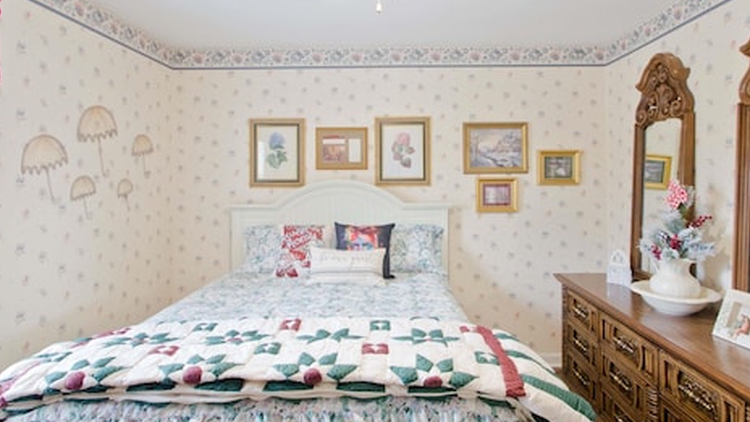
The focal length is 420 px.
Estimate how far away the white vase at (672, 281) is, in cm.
204.5
